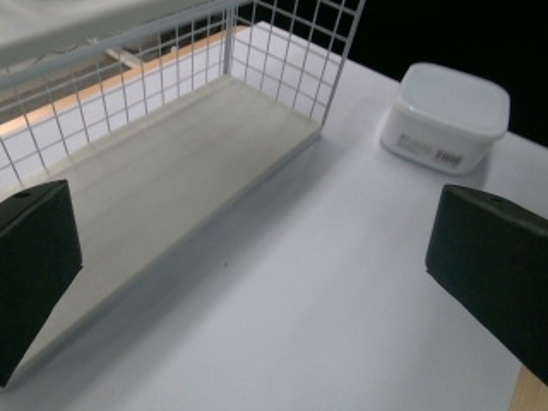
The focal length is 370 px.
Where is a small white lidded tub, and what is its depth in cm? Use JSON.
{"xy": [446, 117], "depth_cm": 38.2}
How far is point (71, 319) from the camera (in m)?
0.259
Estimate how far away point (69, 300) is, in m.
0.267
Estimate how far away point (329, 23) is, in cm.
80.1
